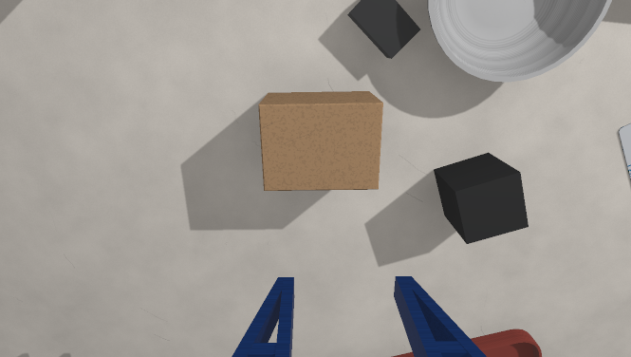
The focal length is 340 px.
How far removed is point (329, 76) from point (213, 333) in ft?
0.843

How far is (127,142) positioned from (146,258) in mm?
103

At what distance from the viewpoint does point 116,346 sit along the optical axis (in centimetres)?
33.1

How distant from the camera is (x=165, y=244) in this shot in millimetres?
291

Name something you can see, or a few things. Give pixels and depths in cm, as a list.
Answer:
- cube [482, 197]: 23.2 cm
- box [321, 140]: 20.6 cm
- block [383, 21]: 21.5 cm
- bowl [519, 1]: 22.3 cm

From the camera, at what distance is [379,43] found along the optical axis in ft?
0.720

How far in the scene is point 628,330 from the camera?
0.333 meters

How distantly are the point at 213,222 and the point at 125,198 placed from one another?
7.2 cm

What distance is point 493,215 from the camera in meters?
0.237

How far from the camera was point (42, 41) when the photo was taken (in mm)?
229

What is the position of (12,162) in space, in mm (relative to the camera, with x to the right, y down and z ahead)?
(-236, -13, 261)

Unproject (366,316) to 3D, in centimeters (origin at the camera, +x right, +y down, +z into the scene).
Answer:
(4.6, 12.6, 32.2)

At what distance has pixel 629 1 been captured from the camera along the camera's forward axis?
228mm

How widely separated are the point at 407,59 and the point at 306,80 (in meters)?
0.072

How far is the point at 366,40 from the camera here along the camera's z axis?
0.766 ft
